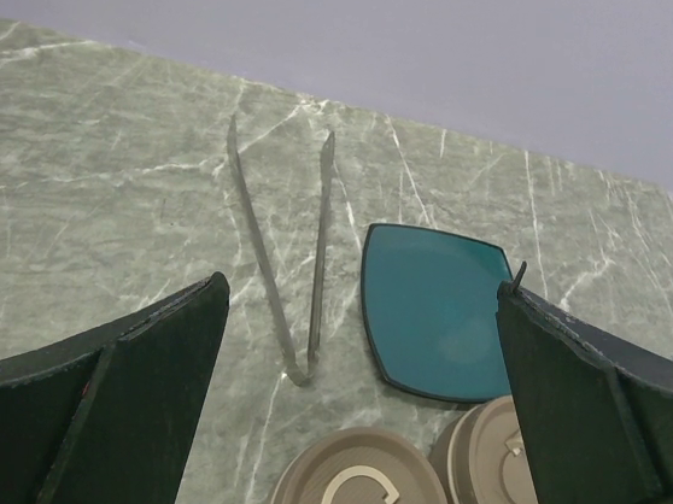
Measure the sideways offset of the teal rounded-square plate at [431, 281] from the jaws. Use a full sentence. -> Laterally, the teal rounded-square plate at [431, 281] lies away from the gripper tips by 2.2 in right.
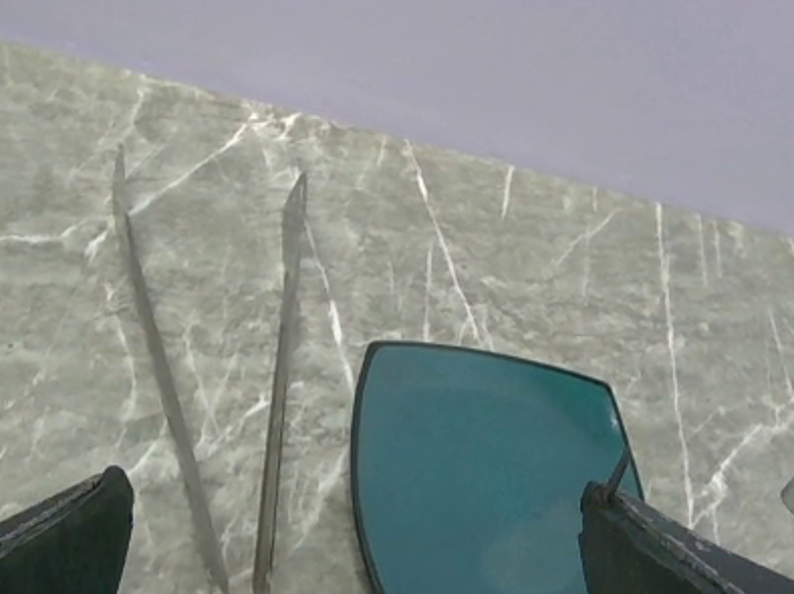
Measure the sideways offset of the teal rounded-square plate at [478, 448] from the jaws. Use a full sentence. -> Laterally, the teal rounded-square plate at [478, 448] lies away from the gripper tips by 2.3 in right.
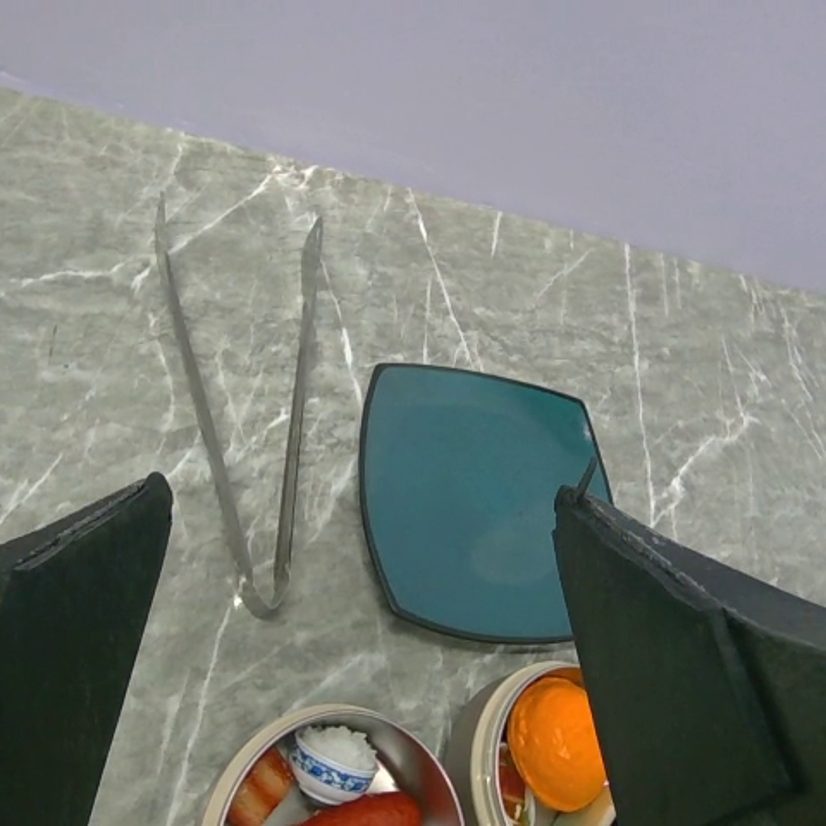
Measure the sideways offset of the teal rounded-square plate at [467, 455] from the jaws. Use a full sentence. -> Laterally, the teal rounded-square plate at [467, 455] lies away from the gripper tips by 2.2 in right.
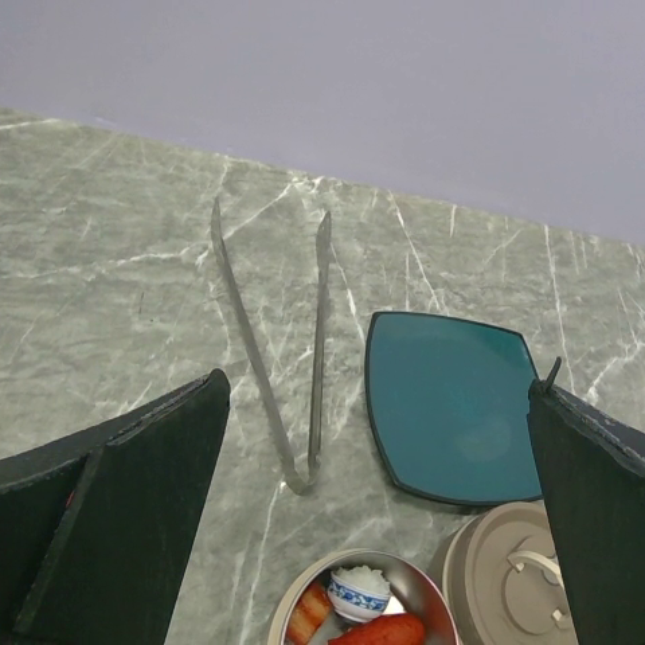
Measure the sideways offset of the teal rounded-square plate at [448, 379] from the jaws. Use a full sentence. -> Laterally, the teal rounded-square plate at [448, 379] lies away from the gripper tips by 2.0 in right.
